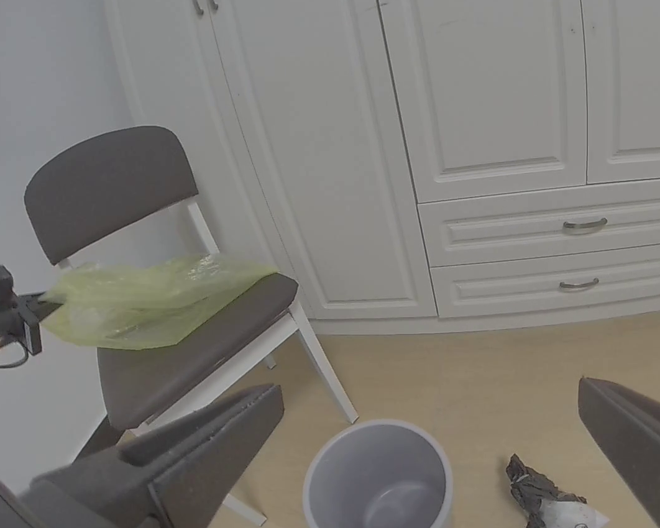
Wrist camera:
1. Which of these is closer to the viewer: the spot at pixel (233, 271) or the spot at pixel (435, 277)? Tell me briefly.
The spot at pixel (233, 271) is nearer.
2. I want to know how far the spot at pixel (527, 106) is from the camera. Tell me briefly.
It's roughly 51.1 centimeters from the lens.
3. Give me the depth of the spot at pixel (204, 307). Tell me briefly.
The spot at pixel (204, 307) sits about 57.6 centimeters away.
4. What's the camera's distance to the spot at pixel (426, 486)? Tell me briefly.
It's 58.4 centimeters away.
